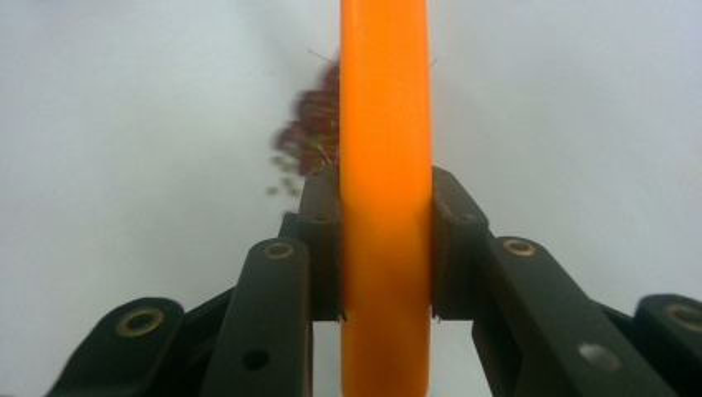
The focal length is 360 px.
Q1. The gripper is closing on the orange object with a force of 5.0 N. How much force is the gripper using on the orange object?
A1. The gripper is using a force of 5.0 N.

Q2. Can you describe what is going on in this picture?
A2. A dark two-jawed gripper is holding a long, straight orange object upright in the frame. Behind it, a blurry pile of reddish-brown and greenish bits is partly hidden from view. The background is plain and pale.

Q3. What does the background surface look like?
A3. It is a plain, whitish-grey surface.

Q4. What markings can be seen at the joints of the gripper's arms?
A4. Brass-coloured rings

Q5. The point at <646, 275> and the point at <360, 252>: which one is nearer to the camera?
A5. the point at <360, 252>

